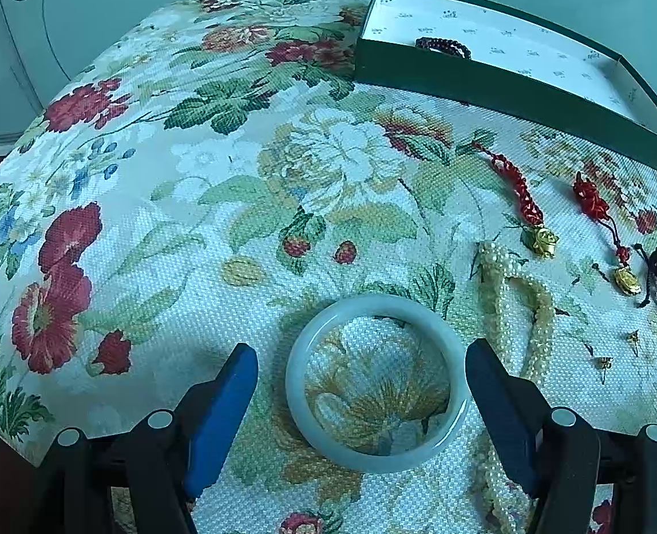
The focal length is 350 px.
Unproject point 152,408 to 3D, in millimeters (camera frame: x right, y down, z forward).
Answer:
(-72, 57, 121)

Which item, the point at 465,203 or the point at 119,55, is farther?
the point at 119,55

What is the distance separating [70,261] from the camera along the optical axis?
15.5 centimetres

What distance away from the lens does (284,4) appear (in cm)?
32.7

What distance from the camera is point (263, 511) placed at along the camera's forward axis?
0.103 meters

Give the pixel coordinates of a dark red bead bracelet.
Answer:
(443, 47)

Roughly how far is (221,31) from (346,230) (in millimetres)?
272

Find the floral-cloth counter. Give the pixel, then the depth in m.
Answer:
(158,196), 0.175 m

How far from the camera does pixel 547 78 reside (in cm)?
25.9

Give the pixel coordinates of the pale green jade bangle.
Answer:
(377, 383)

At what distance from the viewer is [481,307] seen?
0.144 meters

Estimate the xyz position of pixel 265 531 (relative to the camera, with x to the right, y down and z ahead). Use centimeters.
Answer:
(-2.5, 9.5, 9.9)

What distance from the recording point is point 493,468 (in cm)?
10.5

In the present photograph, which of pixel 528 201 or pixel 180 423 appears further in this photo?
pixel 528 201

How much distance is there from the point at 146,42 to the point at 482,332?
407mm

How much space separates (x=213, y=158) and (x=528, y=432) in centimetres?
19.5

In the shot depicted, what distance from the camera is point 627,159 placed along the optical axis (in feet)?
0.685

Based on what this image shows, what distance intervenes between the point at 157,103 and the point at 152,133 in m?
0.038

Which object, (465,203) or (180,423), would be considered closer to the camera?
(180,423)

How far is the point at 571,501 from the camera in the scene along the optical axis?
42mm
